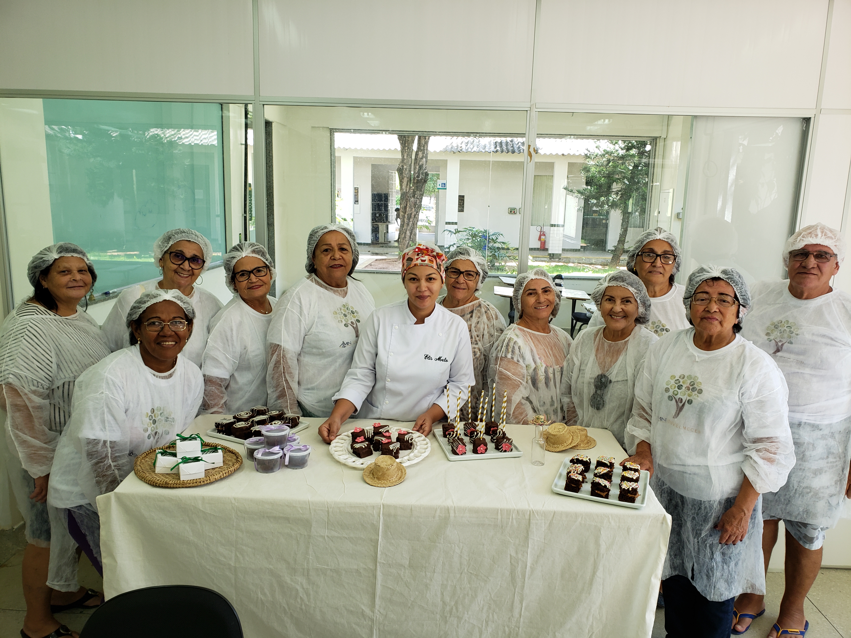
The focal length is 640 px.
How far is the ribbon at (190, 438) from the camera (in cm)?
192.2
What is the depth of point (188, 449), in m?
1.993
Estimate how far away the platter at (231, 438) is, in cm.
243.0
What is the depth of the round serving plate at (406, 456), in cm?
215.9
